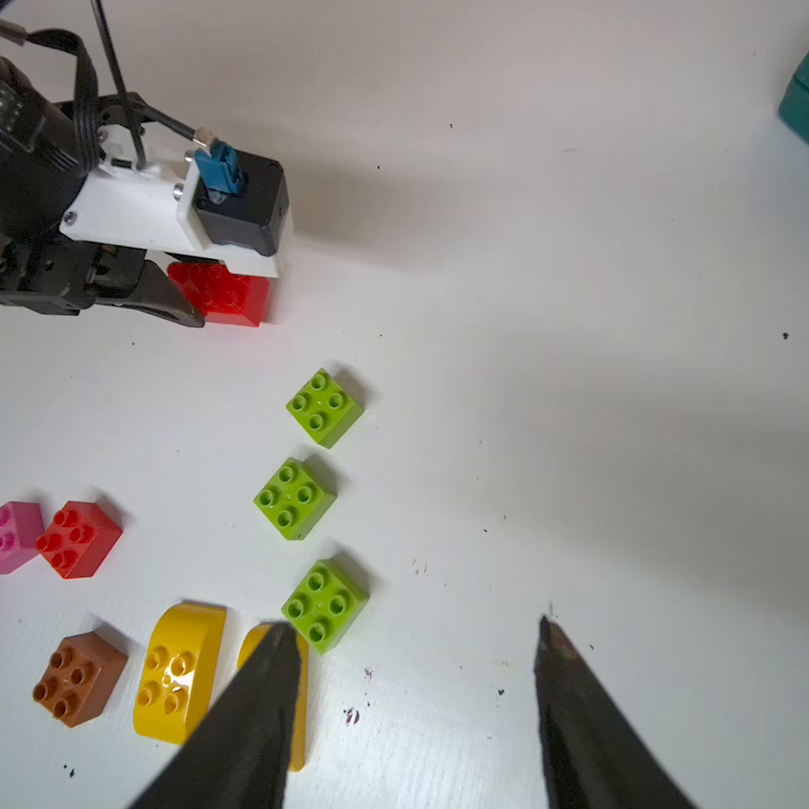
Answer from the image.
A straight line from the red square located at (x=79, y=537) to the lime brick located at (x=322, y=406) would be 0.164 metres long.
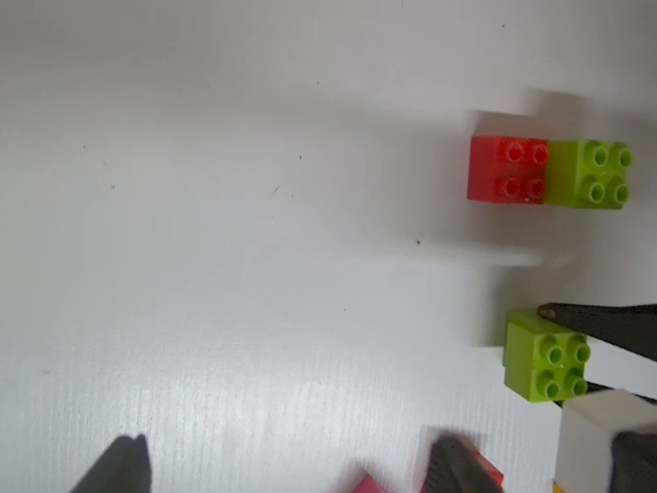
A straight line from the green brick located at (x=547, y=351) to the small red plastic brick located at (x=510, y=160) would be 0.092 metres long.
